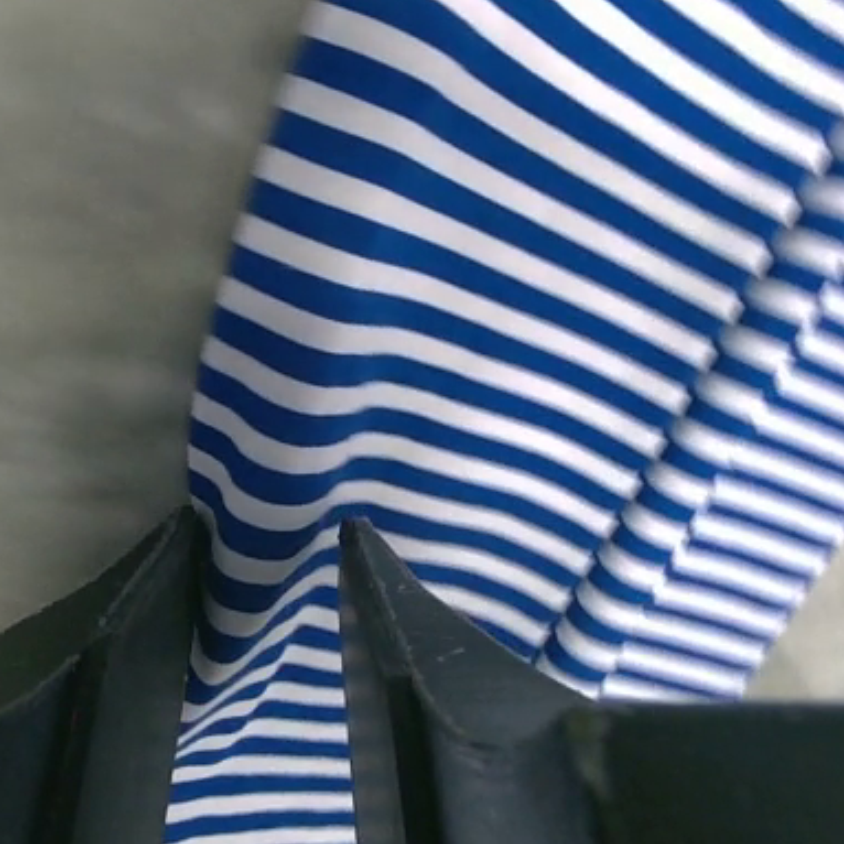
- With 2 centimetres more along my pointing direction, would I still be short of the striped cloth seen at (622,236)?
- Yep
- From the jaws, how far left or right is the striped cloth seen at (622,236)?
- Right 6 centimetres
